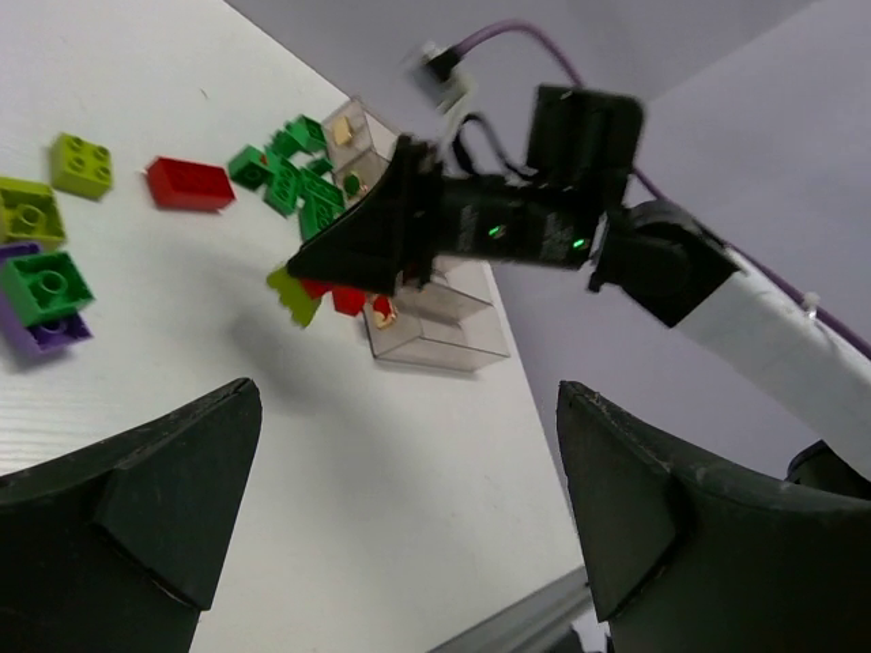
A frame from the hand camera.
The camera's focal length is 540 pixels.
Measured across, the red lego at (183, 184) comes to 1.6 inches.
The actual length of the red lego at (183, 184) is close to 2.6 inches.
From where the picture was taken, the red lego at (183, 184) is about 16.3 inches away.
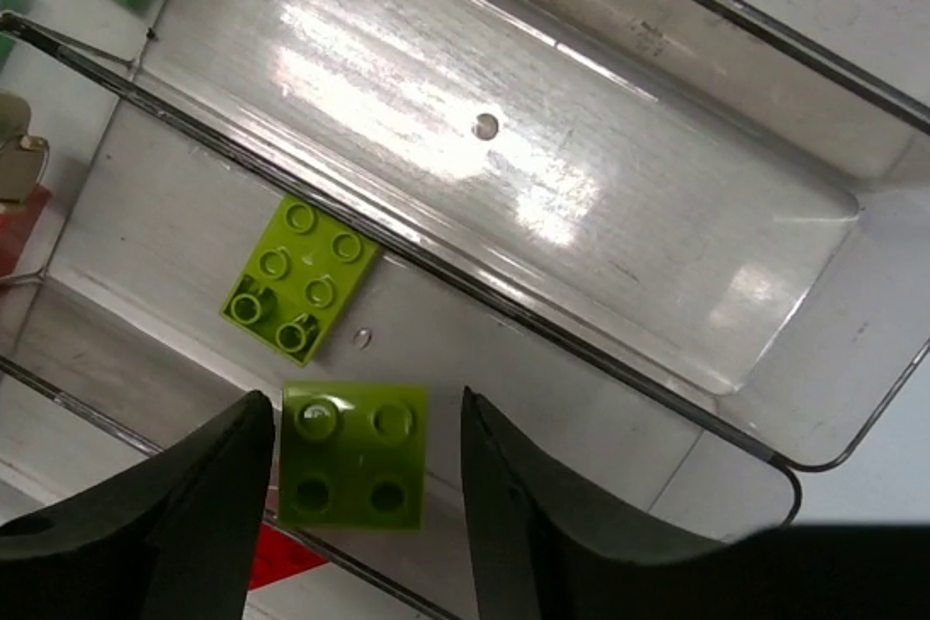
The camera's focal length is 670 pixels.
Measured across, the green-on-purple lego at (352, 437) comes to 1.3 inches.
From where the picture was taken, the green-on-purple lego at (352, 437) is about 5.8 inches away.
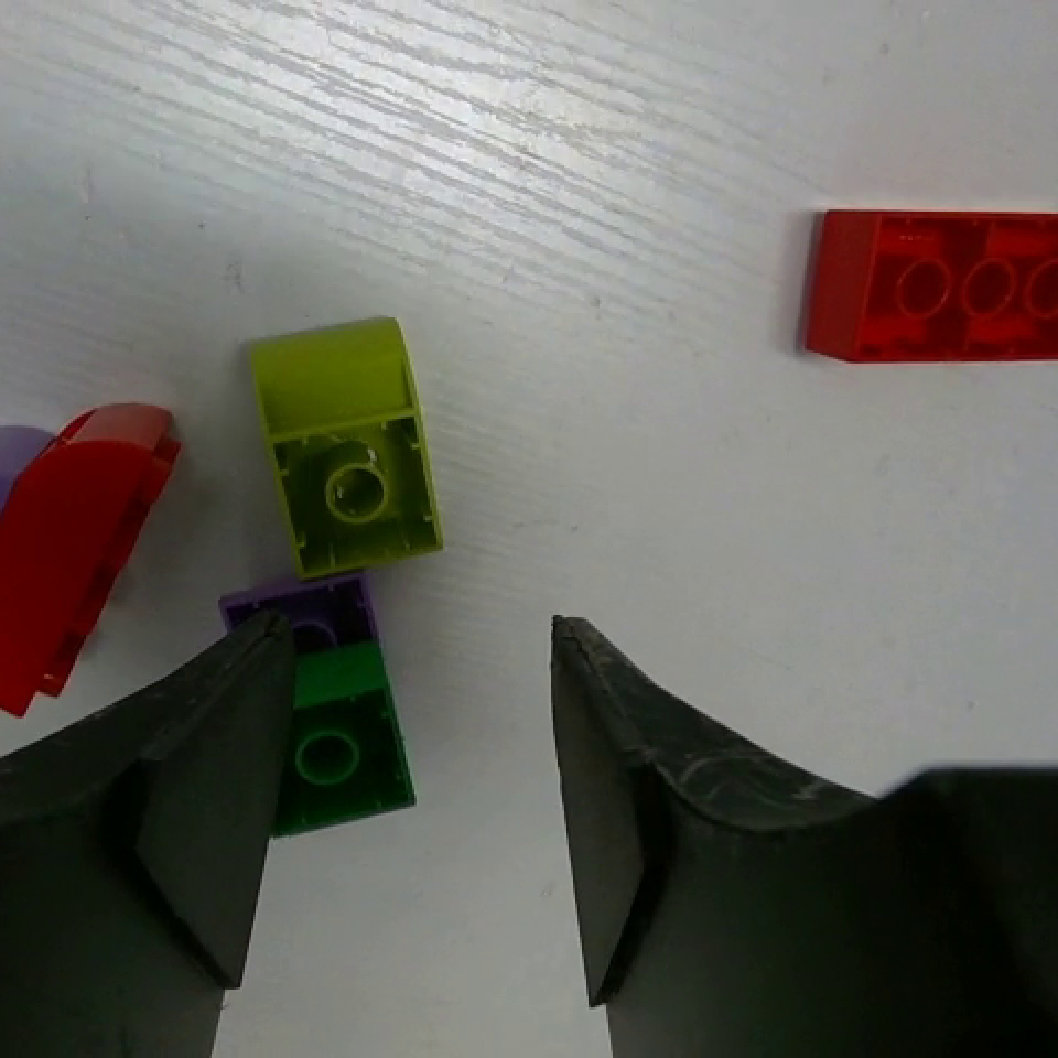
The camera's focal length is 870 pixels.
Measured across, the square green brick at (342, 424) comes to 1.2 inches.
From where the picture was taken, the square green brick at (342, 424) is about 6.7 inches away.
